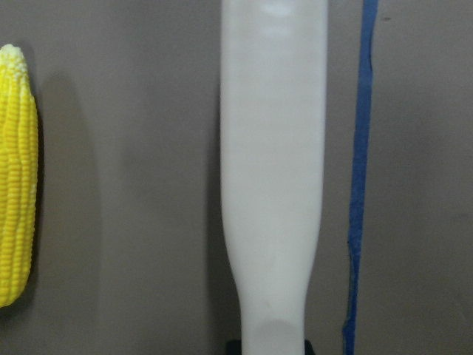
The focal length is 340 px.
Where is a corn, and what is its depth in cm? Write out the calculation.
Position in the image: (18, 118)
Endpoints: (18, 48), (18, 296)
Size in pixels = 296 - 48 = 248 px
Physical size ≈ 17.6 cm
Depth = focal length × physical size / size in pixels = 340 × 17.6 / 248 = 24.1 cm
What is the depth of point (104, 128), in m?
0.259
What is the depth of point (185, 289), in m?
0.260
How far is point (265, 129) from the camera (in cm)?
10.9
